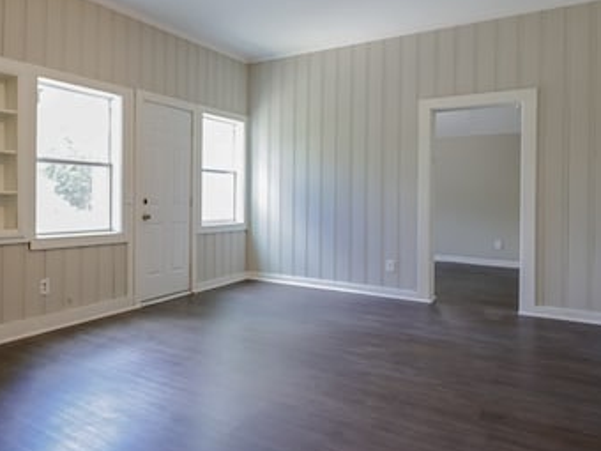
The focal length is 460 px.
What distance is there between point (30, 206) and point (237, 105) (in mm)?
3116

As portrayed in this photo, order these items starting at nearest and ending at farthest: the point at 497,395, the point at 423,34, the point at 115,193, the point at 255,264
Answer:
the point at 497,395, the point at 115,193, the point at 423,34, the point at 255,264

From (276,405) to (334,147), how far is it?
3564 mm

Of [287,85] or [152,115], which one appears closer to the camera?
[152,115]

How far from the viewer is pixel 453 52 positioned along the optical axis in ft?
16.2

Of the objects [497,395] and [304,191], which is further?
[304,191]

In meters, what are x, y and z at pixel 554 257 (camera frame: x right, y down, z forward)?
(2.22, 0.27, 4.75)

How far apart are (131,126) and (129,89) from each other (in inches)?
13.9

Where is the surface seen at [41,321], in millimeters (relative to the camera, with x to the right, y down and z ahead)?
(-2092, 767, 3457)

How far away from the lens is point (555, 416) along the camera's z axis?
2.68 m

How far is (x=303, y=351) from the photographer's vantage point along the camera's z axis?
3453 mm

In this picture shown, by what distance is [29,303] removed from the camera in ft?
11.0

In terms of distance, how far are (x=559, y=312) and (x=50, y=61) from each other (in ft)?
16.2

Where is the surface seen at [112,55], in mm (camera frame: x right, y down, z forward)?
(-1739, -1565, 3948)

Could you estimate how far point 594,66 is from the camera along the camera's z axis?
178 inches

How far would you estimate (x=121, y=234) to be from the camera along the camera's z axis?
4.15 metres

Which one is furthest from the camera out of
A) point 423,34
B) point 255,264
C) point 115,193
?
point 255,264

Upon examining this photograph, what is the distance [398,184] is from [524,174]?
112cm

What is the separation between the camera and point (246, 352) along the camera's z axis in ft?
10.9

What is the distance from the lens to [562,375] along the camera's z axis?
129 inches

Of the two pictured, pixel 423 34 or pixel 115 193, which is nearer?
pixel 115 193

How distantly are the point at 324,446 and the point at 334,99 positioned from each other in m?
4.13

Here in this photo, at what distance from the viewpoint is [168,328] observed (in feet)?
12.5
